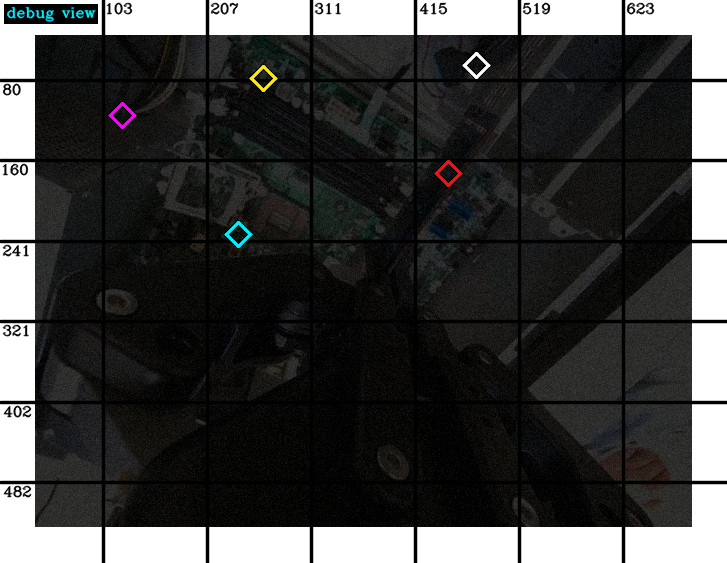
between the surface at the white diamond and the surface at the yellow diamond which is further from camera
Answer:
Looks like the surface at the yellow diamond.
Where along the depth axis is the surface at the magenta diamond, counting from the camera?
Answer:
It's 28.3 cm away.
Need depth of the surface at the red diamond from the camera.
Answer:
It's 13.9 cm away.
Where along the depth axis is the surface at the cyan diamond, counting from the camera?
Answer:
Somewhere near 35.5 cm.
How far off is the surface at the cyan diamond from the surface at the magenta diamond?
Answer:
Somewhere around 12.1 cm.
